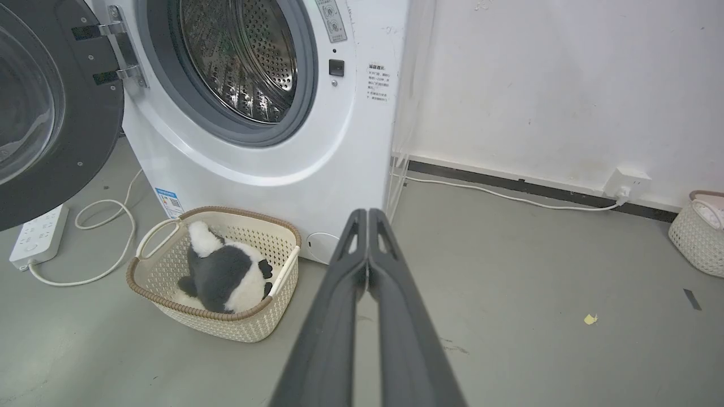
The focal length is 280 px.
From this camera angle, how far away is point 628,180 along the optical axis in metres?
0.80

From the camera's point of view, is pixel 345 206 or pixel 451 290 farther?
pixel 451 290

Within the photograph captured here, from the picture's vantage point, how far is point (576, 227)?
847 millimetres

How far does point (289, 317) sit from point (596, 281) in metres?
0.77

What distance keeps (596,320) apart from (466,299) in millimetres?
294

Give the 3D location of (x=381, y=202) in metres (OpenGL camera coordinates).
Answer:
(0.038, -0.003, -0.499)

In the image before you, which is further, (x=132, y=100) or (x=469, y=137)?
(x=469, y=137)

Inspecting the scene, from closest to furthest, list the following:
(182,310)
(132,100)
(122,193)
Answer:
(182,310) < (132,100) < (122,193)

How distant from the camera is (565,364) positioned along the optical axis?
0.54m

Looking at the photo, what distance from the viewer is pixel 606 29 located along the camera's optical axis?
2.141 ft

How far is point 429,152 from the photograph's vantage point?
98.5 centimetres

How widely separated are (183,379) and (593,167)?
1.20m

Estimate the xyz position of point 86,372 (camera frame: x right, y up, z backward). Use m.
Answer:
(-0.520, -0.329, -0.493)

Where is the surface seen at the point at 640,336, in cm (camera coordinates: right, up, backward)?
(62.4, -30.3, -58.1)

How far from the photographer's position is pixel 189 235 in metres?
0.59

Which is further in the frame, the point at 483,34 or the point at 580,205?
the point at 580,205

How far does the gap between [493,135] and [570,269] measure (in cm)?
44.7

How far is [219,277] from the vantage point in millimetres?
536

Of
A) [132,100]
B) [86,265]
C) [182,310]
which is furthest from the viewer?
[86,265]

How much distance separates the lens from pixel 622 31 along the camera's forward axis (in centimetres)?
64.4

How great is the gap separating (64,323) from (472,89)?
1174 millimetres

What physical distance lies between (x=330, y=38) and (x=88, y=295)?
0.78m

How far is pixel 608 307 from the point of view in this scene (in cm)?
63.4
